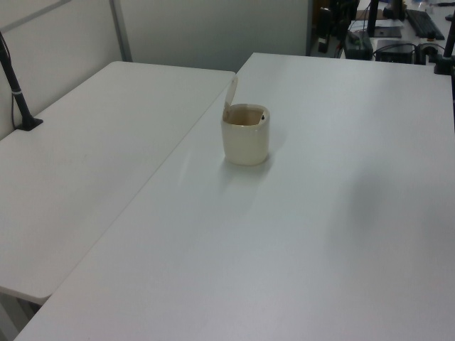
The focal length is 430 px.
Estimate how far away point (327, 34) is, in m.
0.97
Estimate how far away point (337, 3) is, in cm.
94.3
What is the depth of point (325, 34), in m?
0.96
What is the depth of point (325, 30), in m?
0.95
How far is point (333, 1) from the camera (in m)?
0.94
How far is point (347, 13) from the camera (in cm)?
99.1
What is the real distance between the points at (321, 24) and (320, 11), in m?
0.03
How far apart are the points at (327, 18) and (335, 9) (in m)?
0.03
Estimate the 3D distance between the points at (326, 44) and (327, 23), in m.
0.06
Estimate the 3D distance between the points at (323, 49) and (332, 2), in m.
0.10
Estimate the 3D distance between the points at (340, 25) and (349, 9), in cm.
6.8
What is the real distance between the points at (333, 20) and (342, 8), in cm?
3.2
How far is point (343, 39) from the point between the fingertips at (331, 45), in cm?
4.4
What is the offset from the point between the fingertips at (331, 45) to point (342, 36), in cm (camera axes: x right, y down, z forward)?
3.1, -2.6, 1.9
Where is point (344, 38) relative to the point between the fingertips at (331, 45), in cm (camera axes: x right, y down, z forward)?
3.6, -2.1, 1.8
